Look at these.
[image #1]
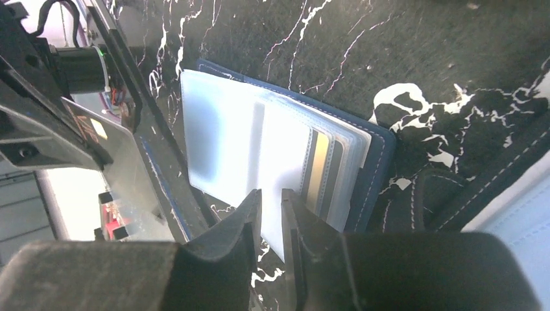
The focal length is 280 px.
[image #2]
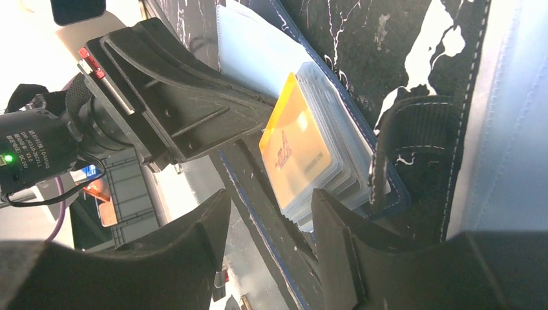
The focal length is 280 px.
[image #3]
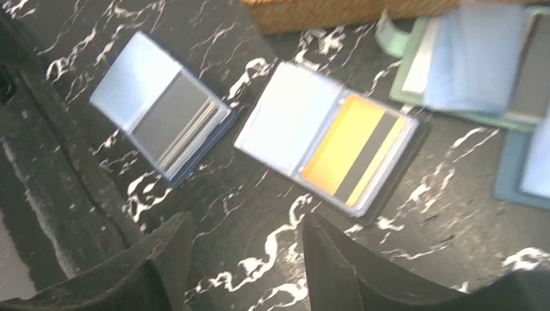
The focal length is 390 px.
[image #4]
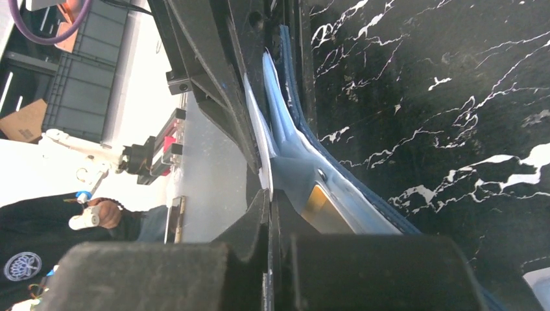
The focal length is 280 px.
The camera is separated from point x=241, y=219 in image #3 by 38 cm.
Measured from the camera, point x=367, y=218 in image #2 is 15 cm away.
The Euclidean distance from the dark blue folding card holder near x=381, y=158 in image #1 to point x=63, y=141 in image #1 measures 18 cm.
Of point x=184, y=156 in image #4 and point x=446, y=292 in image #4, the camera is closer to point x=446, y=292 in image #4.
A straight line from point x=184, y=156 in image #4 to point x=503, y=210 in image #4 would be 70 cm long.
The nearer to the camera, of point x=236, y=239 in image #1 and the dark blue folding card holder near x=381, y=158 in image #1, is point x=236, y=239 in image #1.
